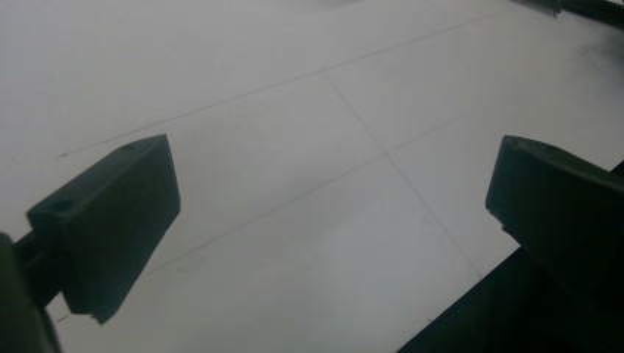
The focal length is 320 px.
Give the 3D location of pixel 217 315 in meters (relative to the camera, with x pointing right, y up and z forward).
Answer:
(-0.051, -0.074, 0.170)

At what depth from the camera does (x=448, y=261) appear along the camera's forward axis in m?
0.21

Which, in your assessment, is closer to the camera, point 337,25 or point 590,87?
point 337,25

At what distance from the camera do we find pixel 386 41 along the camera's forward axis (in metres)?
0.31

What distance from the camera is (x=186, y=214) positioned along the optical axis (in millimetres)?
193

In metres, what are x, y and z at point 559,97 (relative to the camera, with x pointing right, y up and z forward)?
(0.251, 0.080, 0.320)

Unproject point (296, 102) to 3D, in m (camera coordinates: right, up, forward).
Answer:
(-0.012, 0.059, 0.252)

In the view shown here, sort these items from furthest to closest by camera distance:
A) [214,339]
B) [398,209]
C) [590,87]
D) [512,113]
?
[590,87]
[512,113]
[398,209]
[214,339]

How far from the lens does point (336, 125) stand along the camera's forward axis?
0.813ft

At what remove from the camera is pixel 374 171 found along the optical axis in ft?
0.77

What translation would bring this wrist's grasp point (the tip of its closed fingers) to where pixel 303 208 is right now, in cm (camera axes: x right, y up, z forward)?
(-1.0, -2.5, 10.2)

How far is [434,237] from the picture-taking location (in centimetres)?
21.9

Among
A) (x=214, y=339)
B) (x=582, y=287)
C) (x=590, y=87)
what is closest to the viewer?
(x=582, y=287)

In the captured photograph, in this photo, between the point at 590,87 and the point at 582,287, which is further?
the point at 590,87

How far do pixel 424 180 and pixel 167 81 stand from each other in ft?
0.68

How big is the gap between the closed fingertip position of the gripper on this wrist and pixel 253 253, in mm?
104

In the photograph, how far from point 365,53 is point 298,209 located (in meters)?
0.17

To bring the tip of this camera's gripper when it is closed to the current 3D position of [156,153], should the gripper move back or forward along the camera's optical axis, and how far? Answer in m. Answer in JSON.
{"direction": "back", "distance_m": 0.030}

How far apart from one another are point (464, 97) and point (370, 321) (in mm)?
217

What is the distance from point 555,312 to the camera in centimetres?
20.1

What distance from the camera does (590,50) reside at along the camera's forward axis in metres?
0.37

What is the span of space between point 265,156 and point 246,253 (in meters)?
0.07

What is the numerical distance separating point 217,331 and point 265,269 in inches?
1.59

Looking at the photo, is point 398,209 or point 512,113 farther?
point 512,113

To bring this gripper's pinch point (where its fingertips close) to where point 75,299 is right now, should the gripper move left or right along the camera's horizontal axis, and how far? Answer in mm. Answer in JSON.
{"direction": "left", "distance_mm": 48}

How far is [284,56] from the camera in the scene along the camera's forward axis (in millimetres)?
273

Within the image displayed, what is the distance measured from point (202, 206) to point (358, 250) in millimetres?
101
